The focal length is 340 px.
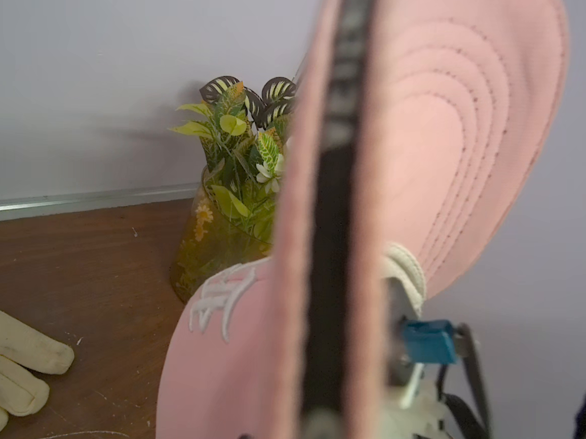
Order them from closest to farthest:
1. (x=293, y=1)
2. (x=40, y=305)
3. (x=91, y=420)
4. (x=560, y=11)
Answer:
(x=560, y=11) < (x=91, y=420) < (x=40, y=305) < (x=293, y=1)

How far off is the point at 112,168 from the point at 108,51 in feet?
0.537

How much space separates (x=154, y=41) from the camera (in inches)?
16.98

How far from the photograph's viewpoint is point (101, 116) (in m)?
0.442

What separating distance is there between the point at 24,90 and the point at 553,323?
733 millimetres

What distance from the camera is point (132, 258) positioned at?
0.477 metres

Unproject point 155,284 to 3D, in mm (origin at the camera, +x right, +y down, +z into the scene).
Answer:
(-199, 89, 467)

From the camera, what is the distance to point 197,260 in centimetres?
45.0

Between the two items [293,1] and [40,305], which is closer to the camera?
[40,305]

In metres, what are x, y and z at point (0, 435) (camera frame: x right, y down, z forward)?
(-0.260, 0.179, 0.264)

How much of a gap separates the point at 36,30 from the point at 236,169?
24.1cm

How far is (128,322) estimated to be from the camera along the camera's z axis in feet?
1.329

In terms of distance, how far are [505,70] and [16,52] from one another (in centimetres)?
43.2

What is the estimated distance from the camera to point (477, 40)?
4.00 inches

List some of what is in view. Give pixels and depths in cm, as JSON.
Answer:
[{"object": "artificial plant", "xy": [241, 144], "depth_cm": 39.1}]

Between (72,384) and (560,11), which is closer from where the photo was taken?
(560,11)

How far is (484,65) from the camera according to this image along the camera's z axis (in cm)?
10.7

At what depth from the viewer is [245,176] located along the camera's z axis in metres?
0.400
